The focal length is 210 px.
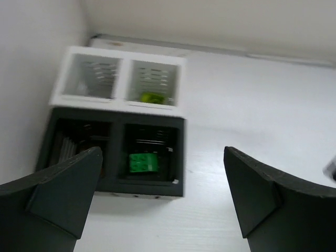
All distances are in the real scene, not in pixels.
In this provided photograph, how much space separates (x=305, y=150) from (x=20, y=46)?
1.767ft

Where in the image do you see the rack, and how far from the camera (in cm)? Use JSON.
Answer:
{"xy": [181, 152], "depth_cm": 27.5}

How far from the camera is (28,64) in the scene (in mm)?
286

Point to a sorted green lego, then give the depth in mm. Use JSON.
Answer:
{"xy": [142, 162], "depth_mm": 349}

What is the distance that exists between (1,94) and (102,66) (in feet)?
0.48

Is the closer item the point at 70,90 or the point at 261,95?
the point at 70,90

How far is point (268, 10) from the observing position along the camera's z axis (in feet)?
1.41

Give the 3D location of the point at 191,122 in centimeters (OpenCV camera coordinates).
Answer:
(4.5, -1.2, 43.5)

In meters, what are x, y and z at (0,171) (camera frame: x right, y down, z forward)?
(-0.210, 0.053, 0.253)

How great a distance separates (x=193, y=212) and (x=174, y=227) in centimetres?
4.1

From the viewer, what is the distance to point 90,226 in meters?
0.35

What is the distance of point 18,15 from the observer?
258mm

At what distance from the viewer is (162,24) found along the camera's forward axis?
0.48 metres

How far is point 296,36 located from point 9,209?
0.61 meters

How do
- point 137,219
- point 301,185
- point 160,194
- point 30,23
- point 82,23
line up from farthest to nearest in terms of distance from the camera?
point 82,23 > point 137,219 > point 30,23 > point 160,194 > point 301,185

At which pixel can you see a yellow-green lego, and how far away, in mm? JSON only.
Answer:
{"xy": [152, 97], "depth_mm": 397}

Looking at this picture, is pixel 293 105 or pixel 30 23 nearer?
pixel 30 23

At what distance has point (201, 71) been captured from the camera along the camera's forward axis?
1.597ft

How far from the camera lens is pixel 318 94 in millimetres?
495

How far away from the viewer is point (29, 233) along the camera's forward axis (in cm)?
7.5
